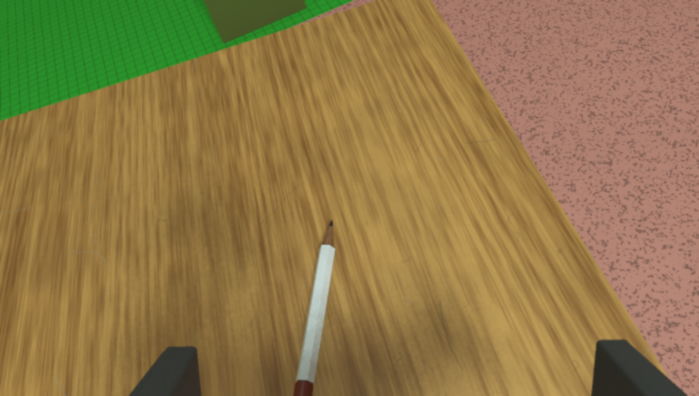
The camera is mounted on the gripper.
What is the lateral distance, with direction, from the gripper tips to the pencil?
Left: 3.1 centimeters
how far the spot at pixel (x=91, y=216) from gripper fingers
30.3 centimeters
how much further does the gripper need to advance to be level with the pencil
13.7 centimeters
On which side, left or right, of the fingers is the spot at pixel (x=66, y=283)?
Left
